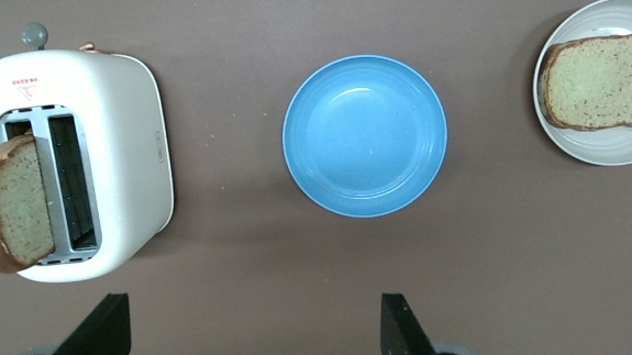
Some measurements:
1. If the robot shifts sideways to the camera's left, does it go away from or toward the white toaster at pixel column 88, row 103?
toward
2. Suppose a check flags an error unless the white toaster at pixel column 88, row 103 sits left of the gripper from the camera's view. Would the check pass?
yes
